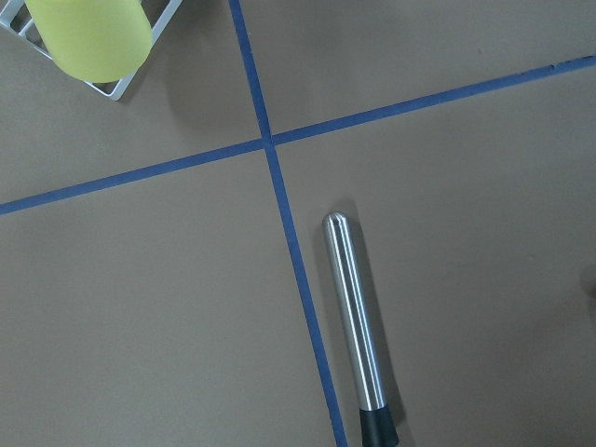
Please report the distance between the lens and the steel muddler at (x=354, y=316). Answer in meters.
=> 0.38
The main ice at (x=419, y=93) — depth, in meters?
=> main ice not found
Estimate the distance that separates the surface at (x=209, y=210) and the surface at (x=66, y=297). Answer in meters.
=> 0.16
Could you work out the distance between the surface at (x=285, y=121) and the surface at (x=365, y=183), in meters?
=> 0.09
